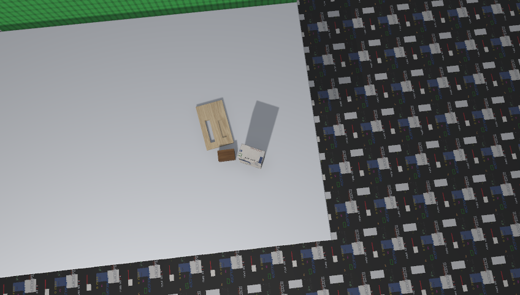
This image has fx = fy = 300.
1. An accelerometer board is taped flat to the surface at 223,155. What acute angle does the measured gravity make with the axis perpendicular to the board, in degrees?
0 deg
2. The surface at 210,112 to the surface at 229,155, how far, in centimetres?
14 cm
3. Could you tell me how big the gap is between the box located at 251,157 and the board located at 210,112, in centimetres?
4 cm
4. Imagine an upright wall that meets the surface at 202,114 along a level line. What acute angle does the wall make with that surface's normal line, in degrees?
0 deg
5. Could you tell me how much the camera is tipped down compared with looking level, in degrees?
80 deg
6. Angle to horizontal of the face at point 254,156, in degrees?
0 deg
